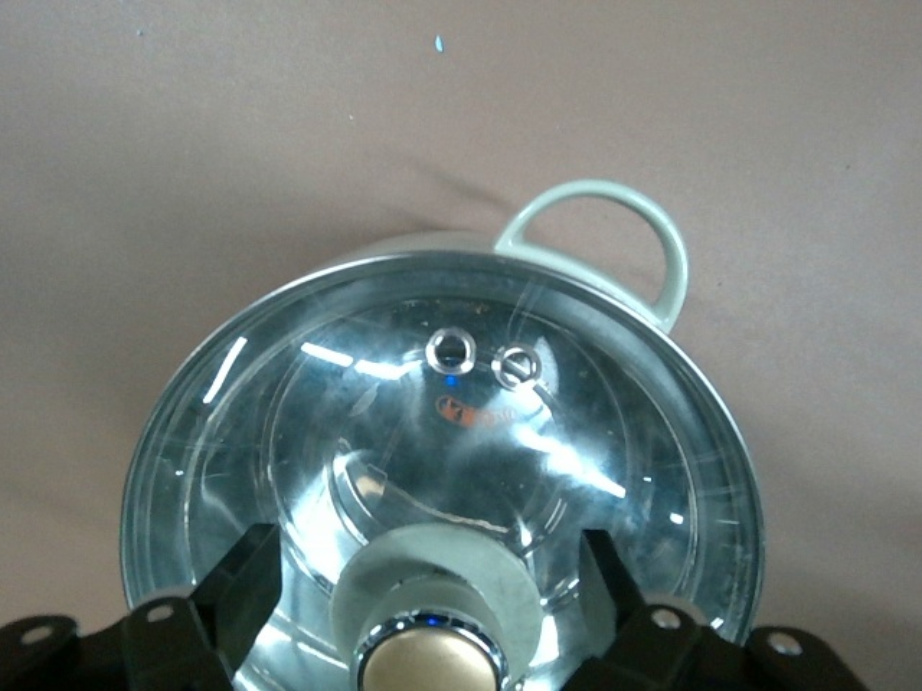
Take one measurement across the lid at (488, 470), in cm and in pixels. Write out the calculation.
Actual span ≈ 22.3 cm
Edge pixels: (129, 473), (749, 468)
Span in the image = √((749 − 129)² + (473 − 468)²) = 620 px
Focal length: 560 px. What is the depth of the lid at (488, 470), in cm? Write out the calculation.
Depth = focal length × actual span / span in the image = 560 × 22.3 / 620 = 20.1 cm
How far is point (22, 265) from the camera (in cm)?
32.1
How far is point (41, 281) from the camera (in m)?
0.323
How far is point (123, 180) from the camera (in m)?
0.311
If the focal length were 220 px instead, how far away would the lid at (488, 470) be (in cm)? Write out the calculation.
Depth = focal length × actual span / span in the image = 220 × 22.3 / 620 = 7.9 cm
